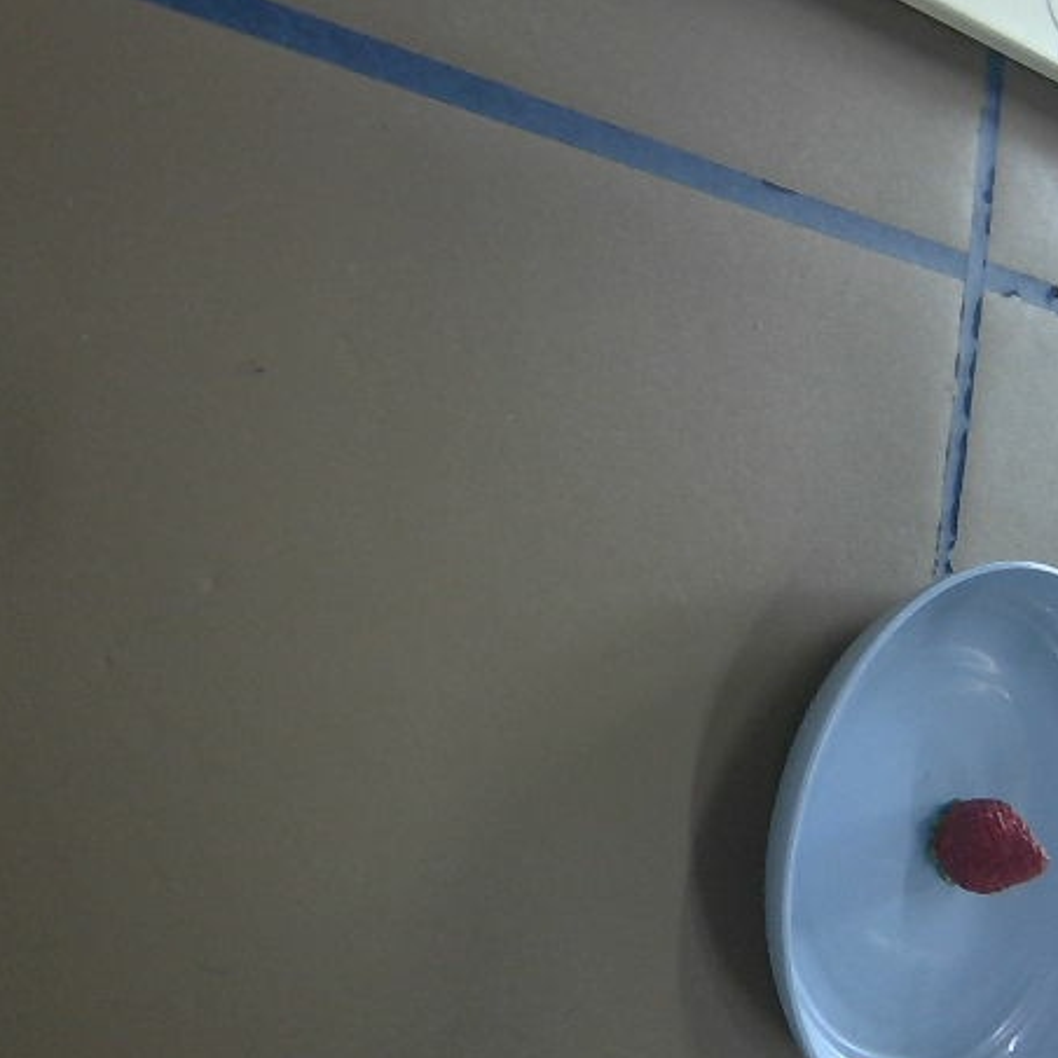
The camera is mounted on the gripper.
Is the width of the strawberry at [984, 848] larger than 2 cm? yes
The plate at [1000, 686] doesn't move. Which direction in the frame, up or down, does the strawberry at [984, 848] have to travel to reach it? up
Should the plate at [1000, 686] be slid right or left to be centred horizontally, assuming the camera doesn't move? left
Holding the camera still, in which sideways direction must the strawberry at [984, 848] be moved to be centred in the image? left
